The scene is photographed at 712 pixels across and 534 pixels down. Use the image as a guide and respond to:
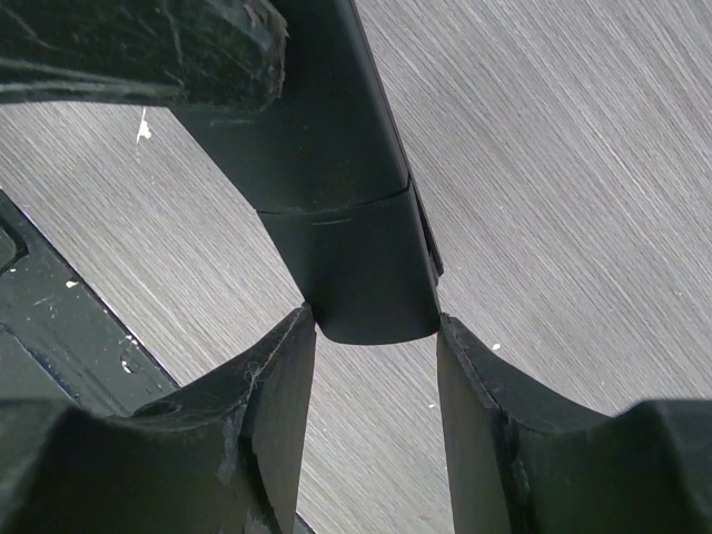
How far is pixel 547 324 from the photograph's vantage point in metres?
0.327

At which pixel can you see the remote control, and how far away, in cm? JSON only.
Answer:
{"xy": [362, 267], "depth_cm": 13.4}

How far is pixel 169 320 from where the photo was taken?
339 mm

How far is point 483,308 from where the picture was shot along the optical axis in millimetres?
328

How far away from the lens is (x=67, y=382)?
0.346 metres

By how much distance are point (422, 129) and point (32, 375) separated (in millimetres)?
316

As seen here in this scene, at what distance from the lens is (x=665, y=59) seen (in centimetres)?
30.0

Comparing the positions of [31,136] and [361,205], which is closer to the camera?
[361,205]

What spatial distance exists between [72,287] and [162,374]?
84mm

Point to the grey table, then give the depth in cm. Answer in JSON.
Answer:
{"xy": [634, 167], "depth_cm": 31.0}

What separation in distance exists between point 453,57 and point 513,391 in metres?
0.274

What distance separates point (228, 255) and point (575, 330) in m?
0.245

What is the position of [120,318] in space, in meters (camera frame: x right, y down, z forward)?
(-0.161, 0.036, 0.340)

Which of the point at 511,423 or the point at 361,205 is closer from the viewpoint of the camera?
the point at 511,423

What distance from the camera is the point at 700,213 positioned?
31.2cm

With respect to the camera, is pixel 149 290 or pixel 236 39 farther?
pixel 149 290

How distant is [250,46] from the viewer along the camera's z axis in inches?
2.65

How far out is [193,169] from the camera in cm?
32.4

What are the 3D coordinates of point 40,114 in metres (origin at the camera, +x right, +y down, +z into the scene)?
(-0.205, -0.100, 0.324)
